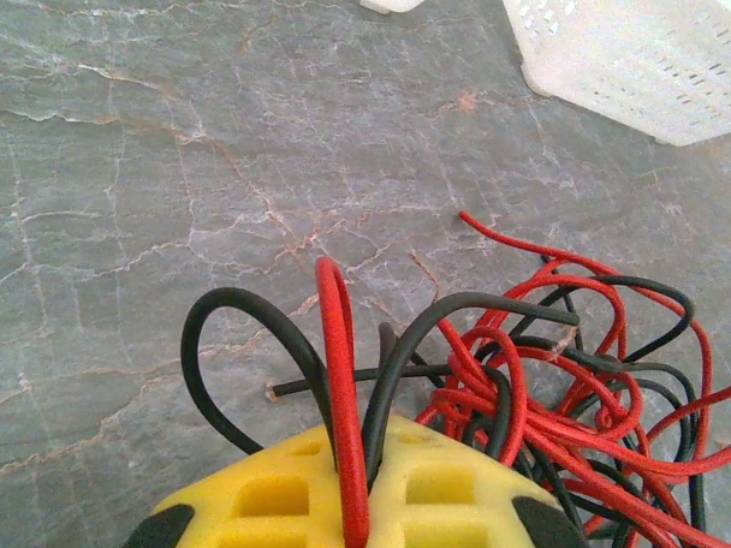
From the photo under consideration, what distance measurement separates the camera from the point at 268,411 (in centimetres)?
13.8

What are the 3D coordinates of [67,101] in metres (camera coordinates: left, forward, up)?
(0.090, 0.141, 0.052)

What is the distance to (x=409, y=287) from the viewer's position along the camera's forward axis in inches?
7.28

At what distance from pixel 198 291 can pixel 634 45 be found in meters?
0.257

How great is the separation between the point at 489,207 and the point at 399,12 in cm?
12.2

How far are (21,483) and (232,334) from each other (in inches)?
2.35

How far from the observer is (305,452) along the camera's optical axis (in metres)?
0.078

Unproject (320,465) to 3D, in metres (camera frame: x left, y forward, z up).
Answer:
(0.007, 0.073, -0.029)

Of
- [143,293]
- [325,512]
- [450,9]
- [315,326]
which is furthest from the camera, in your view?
[450,9]

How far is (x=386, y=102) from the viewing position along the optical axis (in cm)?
22.2

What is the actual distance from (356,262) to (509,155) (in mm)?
133

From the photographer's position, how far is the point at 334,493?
65 millimetres

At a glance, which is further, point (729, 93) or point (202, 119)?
point (729, 93)

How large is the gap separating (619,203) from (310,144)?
226mm

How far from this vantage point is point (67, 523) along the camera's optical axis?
0.104 m

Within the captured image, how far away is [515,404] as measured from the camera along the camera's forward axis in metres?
0.112

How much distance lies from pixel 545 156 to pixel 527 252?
0.081m

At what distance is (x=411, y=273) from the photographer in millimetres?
188

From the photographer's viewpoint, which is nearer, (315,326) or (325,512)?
(325,512)

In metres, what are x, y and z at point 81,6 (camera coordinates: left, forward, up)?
(0.096, 0.156, 0.090)

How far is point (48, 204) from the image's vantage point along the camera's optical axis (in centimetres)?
12.7

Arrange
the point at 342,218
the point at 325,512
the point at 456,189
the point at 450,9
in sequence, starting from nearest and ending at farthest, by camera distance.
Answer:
the point at 325,512
the point at 342,218
the point at 456,189
the point at 450,9
